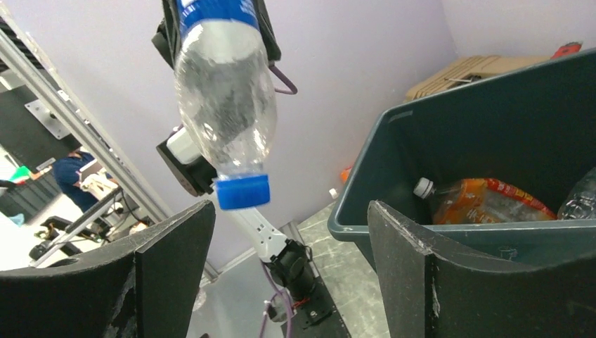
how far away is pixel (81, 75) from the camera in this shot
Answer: 75.0 cm
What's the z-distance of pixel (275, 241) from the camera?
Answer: 64.0 cm
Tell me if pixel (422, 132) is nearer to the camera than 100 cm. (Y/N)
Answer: Y
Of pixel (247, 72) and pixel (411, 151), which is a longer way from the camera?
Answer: pixel (411, 151)
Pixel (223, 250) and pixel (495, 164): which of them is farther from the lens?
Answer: pixel (223, 250)
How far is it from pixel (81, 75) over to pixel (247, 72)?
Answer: 81.2 cm
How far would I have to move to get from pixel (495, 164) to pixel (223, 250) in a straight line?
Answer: 78.1 cm
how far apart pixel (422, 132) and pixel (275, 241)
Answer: 36.1 cm
